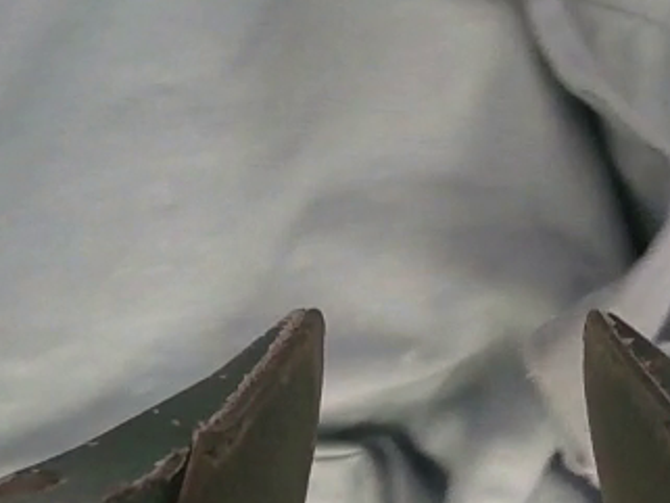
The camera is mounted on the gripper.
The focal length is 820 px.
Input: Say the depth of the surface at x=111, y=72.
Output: 228 mm.
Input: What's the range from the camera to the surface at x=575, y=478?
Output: 232 mm.
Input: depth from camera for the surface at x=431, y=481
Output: 256 mm.
